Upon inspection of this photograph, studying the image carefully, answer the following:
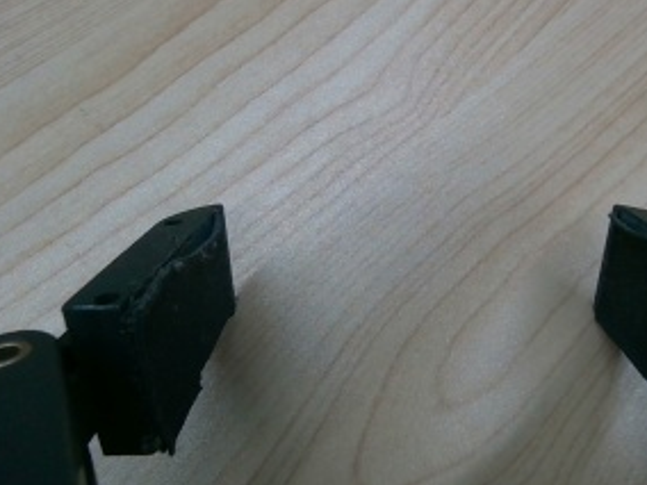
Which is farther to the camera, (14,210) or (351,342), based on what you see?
(14,210)

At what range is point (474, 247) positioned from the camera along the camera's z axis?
0.10 metres

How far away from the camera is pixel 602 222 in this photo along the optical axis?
10.3 cm

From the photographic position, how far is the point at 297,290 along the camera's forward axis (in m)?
0.10

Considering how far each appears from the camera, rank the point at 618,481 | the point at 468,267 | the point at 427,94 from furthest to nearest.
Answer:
1. the point at 427,94
2. the point at 468,267
3. the point at 618,481

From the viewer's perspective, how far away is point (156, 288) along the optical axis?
6.9 centimetres

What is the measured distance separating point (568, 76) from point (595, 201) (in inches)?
1.46

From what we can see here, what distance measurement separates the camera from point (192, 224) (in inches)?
3.35

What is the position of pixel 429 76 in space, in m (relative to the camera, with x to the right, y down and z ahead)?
(0.027, -0.043, 0.125)

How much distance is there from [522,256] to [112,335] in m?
0.08

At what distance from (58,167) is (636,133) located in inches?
5.43

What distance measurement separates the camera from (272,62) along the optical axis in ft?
0.43

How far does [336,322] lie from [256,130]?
5.2 cm

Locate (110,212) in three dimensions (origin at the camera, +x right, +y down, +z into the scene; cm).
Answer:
(-4.7, -0.7, 11.6)

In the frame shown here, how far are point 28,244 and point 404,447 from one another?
0.09 metres

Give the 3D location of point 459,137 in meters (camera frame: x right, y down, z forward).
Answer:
(0.033, -0.025, 0.116)

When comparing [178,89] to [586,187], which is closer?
[586,187]

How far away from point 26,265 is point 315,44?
0.09 meters

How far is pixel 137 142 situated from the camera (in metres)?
0.12

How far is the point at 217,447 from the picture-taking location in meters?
0.09

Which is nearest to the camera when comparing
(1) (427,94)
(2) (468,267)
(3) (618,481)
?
(3) (618,481)

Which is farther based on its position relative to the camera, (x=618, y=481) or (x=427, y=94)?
(x=427, y=94)

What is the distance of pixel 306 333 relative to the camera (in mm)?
100
